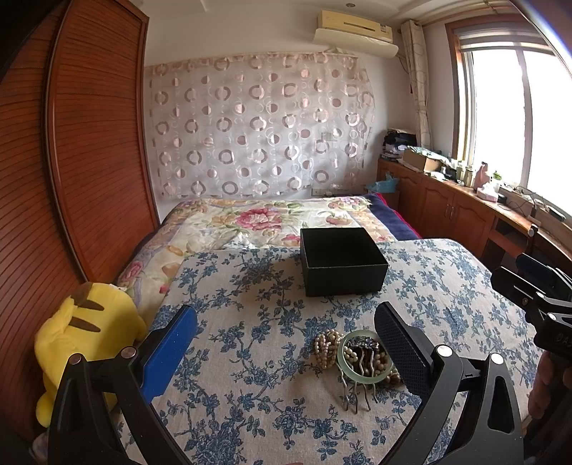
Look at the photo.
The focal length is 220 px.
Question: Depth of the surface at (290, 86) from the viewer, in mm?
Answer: Its depth is about 1696mm.

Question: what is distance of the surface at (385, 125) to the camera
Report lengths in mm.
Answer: The surface at (385, 125) sits about 1958mm away.

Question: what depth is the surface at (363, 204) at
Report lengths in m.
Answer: Depth: 1.45m.

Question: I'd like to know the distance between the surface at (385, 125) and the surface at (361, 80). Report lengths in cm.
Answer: Close to 56cm.

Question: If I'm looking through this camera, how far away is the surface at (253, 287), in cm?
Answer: It's 36cm away.

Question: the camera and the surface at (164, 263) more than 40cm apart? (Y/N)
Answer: Y.

